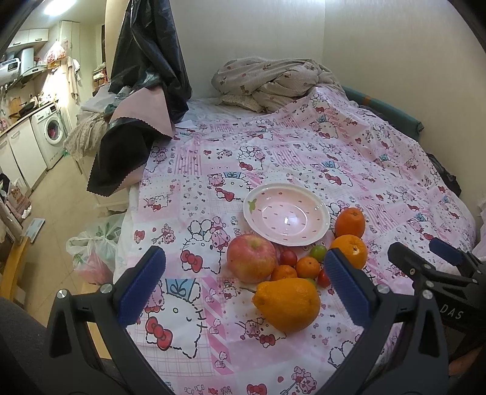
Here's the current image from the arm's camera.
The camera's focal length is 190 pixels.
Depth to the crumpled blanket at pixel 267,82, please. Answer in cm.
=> 98.8 cm
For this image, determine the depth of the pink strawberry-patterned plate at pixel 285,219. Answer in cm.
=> 42.4 cm
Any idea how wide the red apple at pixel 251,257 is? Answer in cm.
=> 8.2 cm
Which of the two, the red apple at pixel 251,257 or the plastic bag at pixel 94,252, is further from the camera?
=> The plastic bag
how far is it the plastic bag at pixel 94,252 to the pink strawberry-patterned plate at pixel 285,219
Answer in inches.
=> 28.4 in
